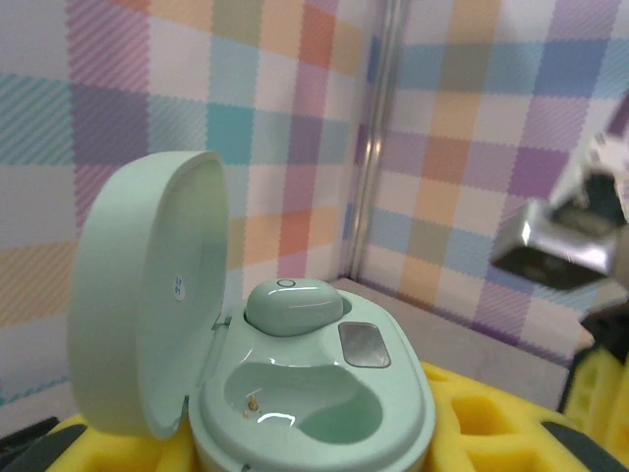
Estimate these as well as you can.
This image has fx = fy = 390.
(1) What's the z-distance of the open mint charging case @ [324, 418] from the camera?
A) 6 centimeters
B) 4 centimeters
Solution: A)
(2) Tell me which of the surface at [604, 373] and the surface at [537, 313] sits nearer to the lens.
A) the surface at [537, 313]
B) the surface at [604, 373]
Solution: B)
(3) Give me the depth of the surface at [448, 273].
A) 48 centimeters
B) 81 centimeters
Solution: B)
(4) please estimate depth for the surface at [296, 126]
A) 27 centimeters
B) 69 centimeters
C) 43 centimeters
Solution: B)
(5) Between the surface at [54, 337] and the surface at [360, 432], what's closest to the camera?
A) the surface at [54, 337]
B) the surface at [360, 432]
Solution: B)
